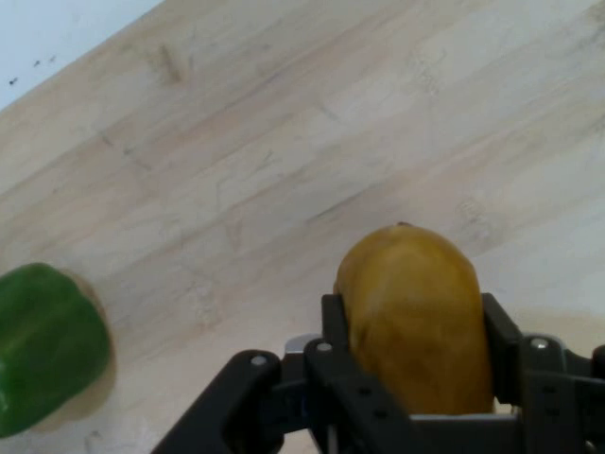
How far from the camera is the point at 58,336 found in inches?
10.42

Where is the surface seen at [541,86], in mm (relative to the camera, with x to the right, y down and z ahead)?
(106, -62, 257)

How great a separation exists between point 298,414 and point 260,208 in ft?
0.538

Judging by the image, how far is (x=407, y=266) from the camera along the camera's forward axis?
0.163 m

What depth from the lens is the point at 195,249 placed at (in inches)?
11.75

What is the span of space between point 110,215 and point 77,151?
0.043 metres

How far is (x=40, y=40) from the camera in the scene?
0.345 meters

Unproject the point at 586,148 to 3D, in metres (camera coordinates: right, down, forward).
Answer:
(0.122, -0.033, 0.249)

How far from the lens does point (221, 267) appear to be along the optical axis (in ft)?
0.962

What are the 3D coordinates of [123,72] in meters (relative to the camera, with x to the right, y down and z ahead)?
(-0.100, -0.086, 0.321)

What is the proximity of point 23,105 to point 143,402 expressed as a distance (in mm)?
188

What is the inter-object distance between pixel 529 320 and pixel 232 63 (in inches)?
7.57

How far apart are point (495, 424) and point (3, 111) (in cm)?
33.7

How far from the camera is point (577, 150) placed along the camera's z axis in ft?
0.821

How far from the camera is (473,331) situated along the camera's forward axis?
15.5 centimetres

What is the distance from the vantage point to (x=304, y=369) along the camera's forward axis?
0.138 meters

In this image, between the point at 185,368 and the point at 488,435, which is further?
the point at 185,368

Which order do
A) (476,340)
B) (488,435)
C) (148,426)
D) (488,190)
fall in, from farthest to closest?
(148,426) > (488,190) > (476,340) > (488,435)

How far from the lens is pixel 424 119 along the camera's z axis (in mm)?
270

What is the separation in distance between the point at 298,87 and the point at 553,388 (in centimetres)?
21.2

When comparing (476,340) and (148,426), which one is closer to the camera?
(476,340)

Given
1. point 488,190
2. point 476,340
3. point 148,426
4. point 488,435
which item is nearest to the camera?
point 488,435

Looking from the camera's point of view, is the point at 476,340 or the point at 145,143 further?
the point at 145,143
